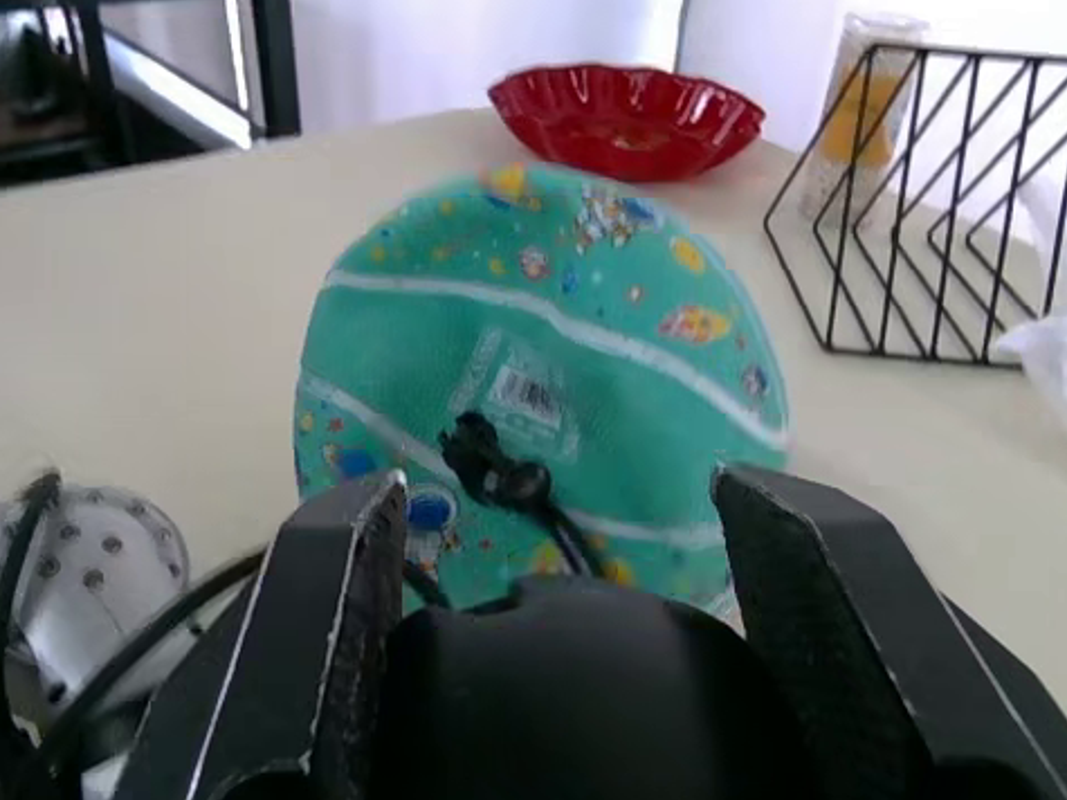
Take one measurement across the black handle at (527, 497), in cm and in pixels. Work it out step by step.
Actual size ≈ 6.1 cm
Edge pixels: (446, 431), (598, 554)
Size in pixels = sqrt((598 - 446)^2 + (554 - 431)^2) = 196 px
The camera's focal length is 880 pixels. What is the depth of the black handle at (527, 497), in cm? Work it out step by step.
Depth = focal length * actual size / size in pixels = 880 * 6.1 / 196 = 27.4 cm
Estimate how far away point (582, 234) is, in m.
0.273
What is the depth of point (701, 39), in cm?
96.8
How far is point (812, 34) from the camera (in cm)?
85.6
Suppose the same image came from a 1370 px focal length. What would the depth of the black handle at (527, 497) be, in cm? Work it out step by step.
Depth = focal length * actual size / size in pixels = 1370 * 6.1 / 196 = 42.6 cm
